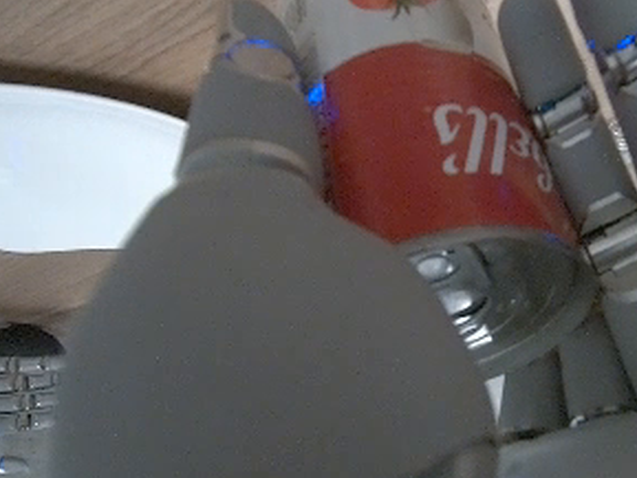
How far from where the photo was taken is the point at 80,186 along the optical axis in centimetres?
42.5

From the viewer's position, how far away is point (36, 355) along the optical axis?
2.383ft

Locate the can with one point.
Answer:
[417,115]

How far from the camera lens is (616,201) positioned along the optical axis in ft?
0.299

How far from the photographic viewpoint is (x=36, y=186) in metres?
0.425

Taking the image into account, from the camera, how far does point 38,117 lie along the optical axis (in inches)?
14.01

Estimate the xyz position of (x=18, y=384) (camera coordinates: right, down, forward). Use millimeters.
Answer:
(-317, 154, 655)

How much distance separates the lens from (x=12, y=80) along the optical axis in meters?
0.345

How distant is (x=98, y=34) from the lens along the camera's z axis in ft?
1.011

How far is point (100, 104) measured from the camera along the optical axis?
0.331 meters
